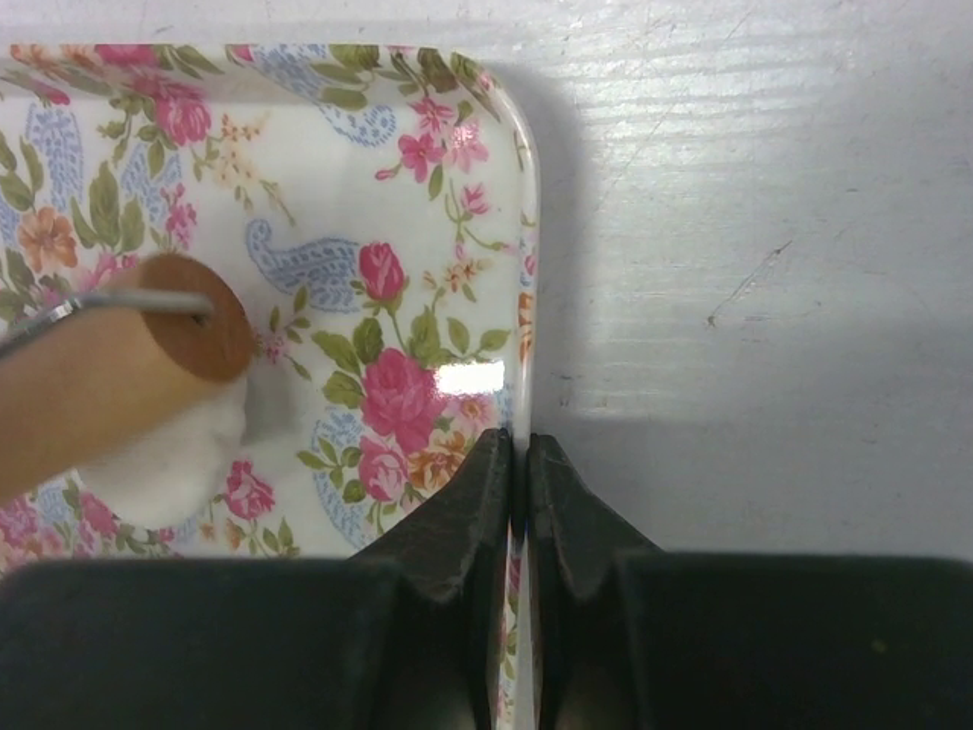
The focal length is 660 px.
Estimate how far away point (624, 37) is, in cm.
11.9
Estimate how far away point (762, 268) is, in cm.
12.1
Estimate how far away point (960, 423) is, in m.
0.116
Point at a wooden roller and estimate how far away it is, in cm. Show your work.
Position in the image: (122, 365)
Edges: (21, 345), (86, 459)
Apparent size = √((86 − 21)² + (459 − 345)²) = 131 px
Real size ≈ 2.6 cm
Distance = focal length × real size ÷ apparent size = 660 × 2.6 ÷ 131 = 13.1 cm
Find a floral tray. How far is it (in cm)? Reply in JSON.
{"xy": [324, 166], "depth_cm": 14.5}
